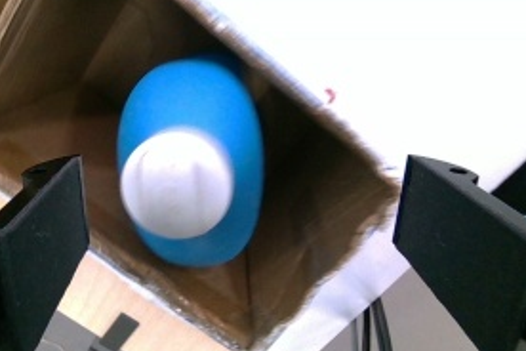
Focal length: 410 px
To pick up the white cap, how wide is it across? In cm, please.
around 3.2 cm

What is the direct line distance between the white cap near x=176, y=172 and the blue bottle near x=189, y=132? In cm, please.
around 1.2 cm

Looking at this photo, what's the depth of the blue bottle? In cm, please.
around 11.9 cm

